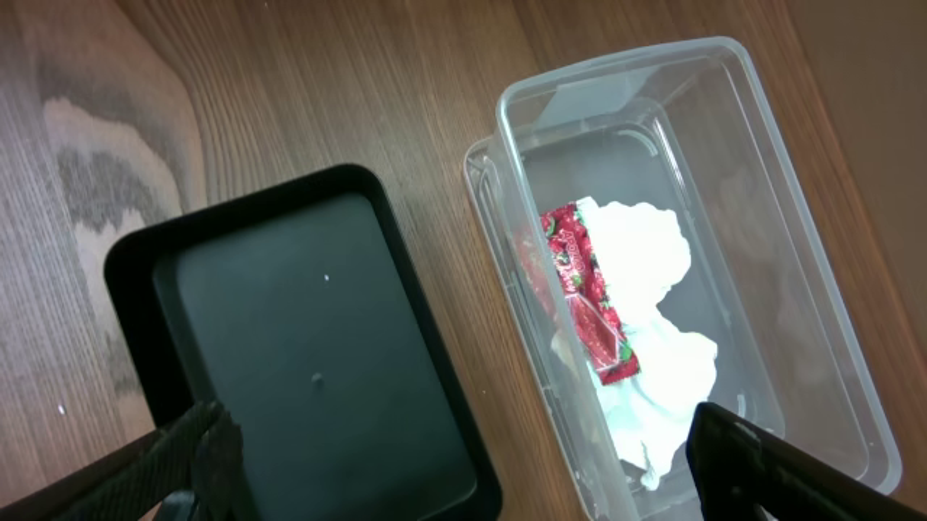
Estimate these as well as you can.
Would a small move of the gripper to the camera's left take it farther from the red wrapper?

Yes.

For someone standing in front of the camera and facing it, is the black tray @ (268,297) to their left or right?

Right.

